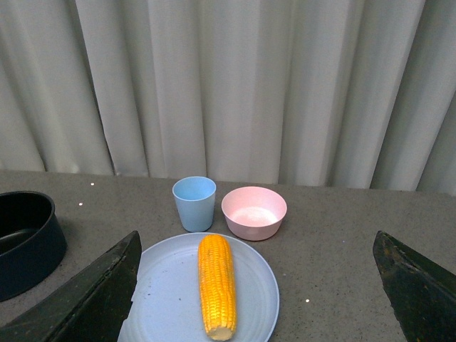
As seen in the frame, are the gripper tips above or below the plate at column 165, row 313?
above
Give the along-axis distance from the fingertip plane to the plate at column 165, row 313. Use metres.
0.162 m
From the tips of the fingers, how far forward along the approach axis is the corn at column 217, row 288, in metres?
0.168 m
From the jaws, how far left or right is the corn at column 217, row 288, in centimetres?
left 2.3 cm
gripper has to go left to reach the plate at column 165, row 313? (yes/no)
yes
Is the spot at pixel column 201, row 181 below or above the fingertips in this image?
above
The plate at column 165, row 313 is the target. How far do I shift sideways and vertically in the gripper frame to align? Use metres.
left 0.094 m / down 0.287 m
